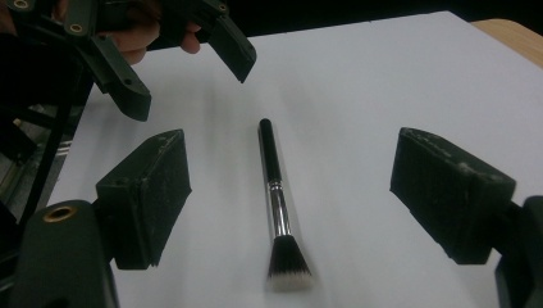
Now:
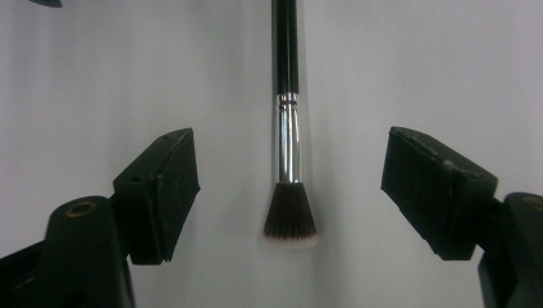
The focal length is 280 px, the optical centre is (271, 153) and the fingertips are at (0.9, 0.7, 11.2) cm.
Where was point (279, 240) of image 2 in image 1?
[280, 274]
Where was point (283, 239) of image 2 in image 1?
[283, 273]
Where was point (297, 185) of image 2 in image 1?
[290, 236]
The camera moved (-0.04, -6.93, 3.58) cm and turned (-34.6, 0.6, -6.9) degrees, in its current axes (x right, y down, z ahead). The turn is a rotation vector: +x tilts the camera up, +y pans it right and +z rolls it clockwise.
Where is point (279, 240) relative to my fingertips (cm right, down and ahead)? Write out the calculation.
Same point in image 1: (280, 274)
Lens distortion: small
Corrected for the turn = (280, 274) rotated by (34.6, -0.6, 6.9) degrees = (273, 98)
Shift in y = 98 - 240 = -142 px
Pixels from centre = 98 - 153 = -55 px
Depth = (focal length * move down - pixels from centre * move ahead) / shift = (280 * (-6.93) - (-55) * 3.58) / (-142) = (-1940.4 - (-196.9)) / (-142) = -1743.5 / (-142) = 12.3 cm
Right of the camera = (x - centre x) * depth / focal length = (279 - 271) * 12.3 / 280 = 0.4 cm
Down from the camera = (y - centre y) * depth / focal length = (240 - 153) * 12.3 / 280 = 3.8 cm
From the fingertips = (right, down, depth) - fingertips = (0.4, 3.8, 12.3) - (0.9, 0.7, 11.2) = (-0.5, 3.1, 1.1) cm
Is that point where the fingertips would close? no
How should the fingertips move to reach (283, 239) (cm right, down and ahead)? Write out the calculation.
Same point in image 1: (283, 273)
Lens distortion: small
Corrected for the turn = (283, 273) rotated by (34.6, -0.6, 6.9) degrees = (276, 97)
Shift in y = 97 - 239 = -142 px
Pixels from centre = 97 - 153 = -56 px
Depth = (focal length * move down - pixels from centre * move ahead) / shift = (280 * (-6.93) - (-56) * 3.58) / (-142) = (-1940.4 - (-200.48)) / (-142) = -1739.92 / (-142) = 12.3 cm
Right of the camera = (x - centre x) * depth / focal length = (283 - 271) * 12.3 / 280 = 0.5 cm
Down from the camera = (y - centre y) * depth / focal length = (239 - 153) * 12.3 / 280 = 3.8 cm
From the fingertips = (right, down, depth) - fingertips = (0.5, 3.8, 12.3) - (0.9, 0.7, 11.2) = (-0.4, 3.1, 1.1) cm
Is that point where the fingertips would close? no
